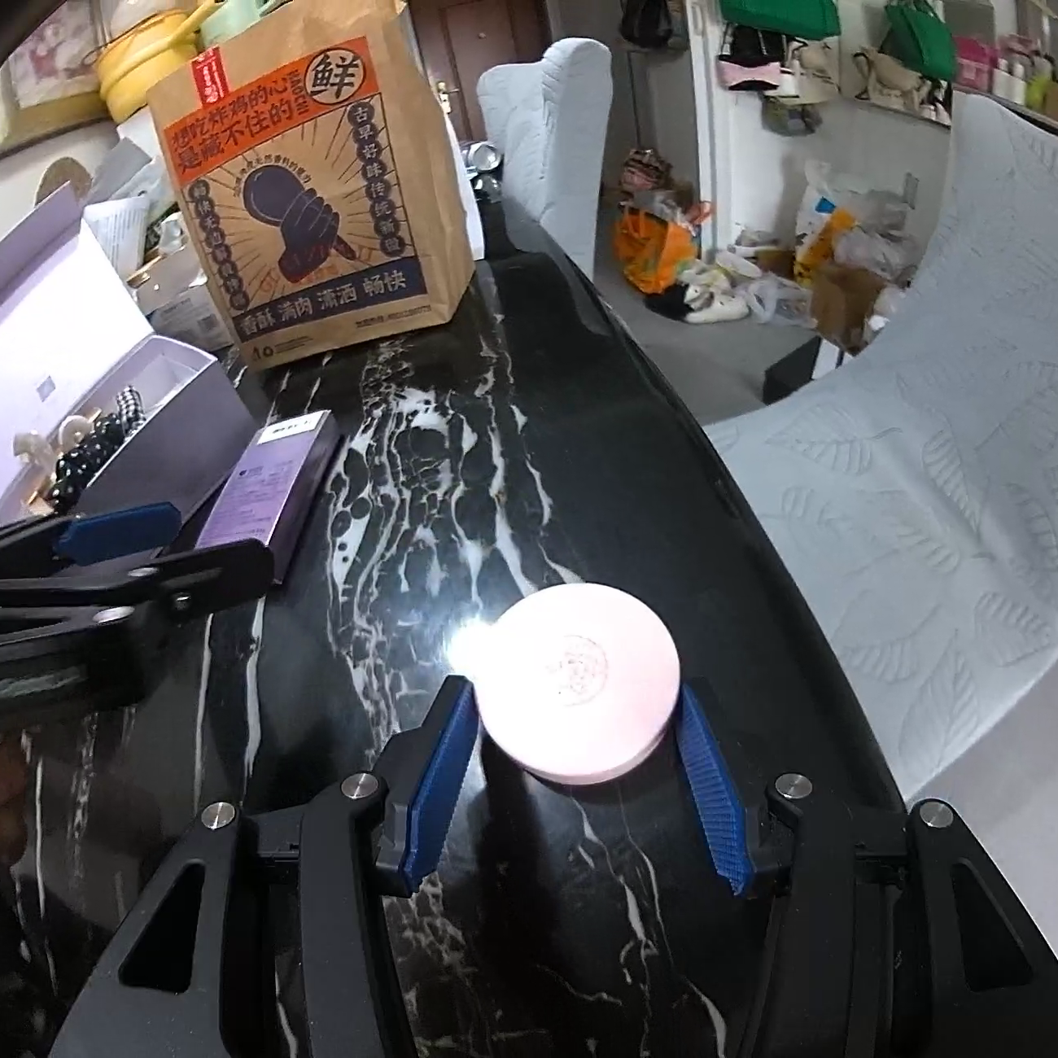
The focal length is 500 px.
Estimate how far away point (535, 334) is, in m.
0.254
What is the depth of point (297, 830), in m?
0.067
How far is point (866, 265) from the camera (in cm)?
125.1
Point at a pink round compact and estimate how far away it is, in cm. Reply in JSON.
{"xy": [576, 681], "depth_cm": 11.4}
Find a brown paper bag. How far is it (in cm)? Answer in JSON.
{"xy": [345, 222], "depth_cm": 21.2}
